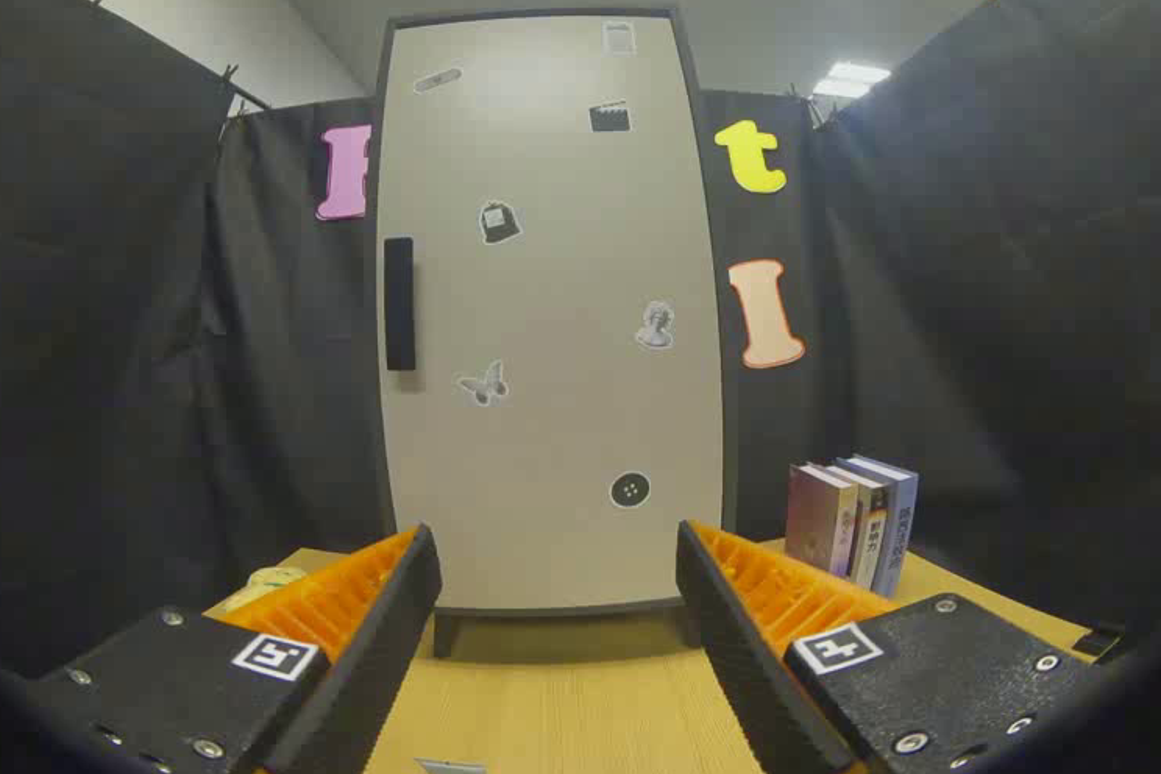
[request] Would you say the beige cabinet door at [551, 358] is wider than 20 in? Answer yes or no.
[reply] No.
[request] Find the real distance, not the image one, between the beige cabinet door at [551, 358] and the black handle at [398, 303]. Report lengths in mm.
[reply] 160 mm.
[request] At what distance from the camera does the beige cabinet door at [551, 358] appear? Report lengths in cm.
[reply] 48.5 cm.
